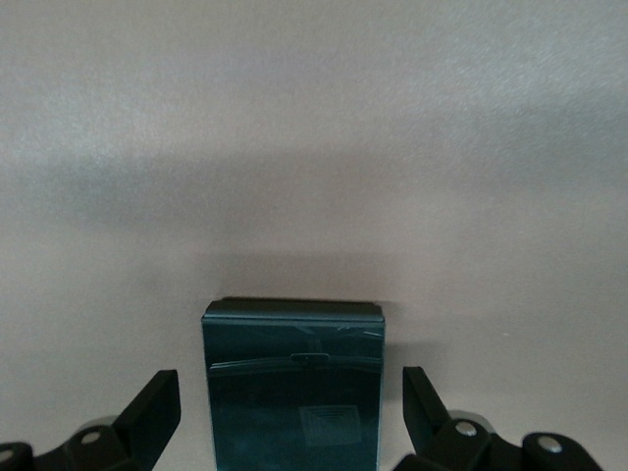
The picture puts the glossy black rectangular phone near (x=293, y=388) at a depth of 146 mm.
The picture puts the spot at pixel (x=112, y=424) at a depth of 114 mm.
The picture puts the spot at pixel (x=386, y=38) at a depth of 132 mm.
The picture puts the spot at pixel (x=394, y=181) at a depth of 144 mm.
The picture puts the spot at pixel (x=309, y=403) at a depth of 148 mm.
